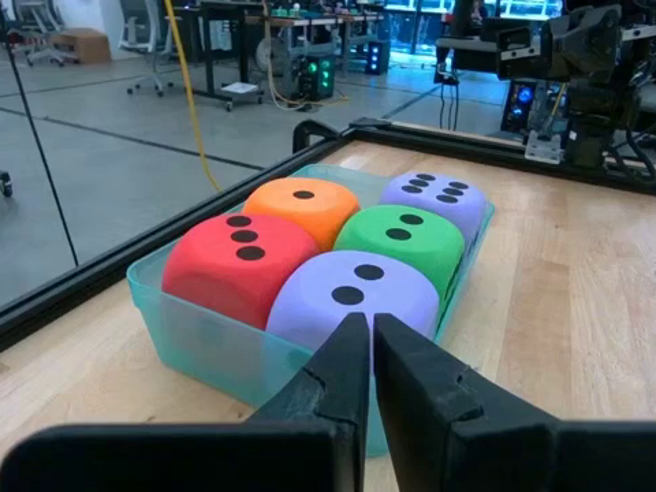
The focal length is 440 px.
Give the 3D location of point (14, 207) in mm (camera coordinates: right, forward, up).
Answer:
(-1725, 2418, 214)

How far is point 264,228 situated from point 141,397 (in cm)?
12.9

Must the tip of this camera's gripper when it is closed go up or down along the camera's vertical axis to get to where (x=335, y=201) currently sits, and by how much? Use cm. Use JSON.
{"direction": "up", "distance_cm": 5.5}

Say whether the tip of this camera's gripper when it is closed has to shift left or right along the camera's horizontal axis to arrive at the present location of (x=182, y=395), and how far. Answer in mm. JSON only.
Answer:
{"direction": "left", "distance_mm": 100}

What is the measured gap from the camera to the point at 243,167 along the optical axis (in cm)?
314.0

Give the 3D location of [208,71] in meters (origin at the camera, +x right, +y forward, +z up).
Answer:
(-1.341, 4.974, 1.954)

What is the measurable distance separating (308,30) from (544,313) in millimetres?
5239

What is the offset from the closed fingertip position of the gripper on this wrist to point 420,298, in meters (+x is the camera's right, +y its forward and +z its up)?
(0.040, 0.132, -0.008)

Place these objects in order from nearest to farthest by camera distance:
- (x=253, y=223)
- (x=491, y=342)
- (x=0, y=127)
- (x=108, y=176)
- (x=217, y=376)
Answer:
(x=217, y=376), (x=253, y=223), (x=491, y=342), (x=108, y=176), (x=0, y=127)

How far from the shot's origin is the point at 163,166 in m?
3.063

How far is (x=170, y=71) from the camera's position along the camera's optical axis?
5577 millimetres

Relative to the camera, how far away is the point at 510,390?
29.1cm

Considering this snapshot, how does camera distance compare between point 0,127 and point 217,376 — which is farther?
point 0,127

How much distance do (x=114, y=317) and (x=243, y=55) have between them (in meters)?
5.232

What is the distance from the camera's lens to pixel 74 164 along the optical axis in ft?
9.801

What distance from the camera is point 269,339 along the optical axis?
0.749 ft

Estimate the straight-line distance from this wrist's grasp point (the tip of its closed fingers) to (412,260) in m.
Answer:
0.179

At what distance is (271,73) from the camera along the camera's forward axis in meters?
4.890

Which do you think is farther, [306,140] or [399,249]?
[306,140]

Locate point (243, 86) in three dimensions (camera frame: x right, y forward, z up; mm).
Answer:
(-919, 4854, 1740)

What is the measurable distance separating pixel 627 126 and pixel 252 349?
0.629 m

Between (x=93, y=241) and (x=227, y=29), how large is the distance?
13.177 ft

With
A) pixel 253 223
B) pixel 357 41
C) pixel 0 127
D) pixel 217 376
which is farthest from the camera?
pixel 357 41

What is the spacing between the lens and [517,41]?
0.522 metres

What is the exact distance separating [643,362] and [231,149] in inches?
134.53

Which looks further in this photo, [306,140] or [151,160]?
[151,160]

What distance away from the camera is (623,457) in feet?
0.116
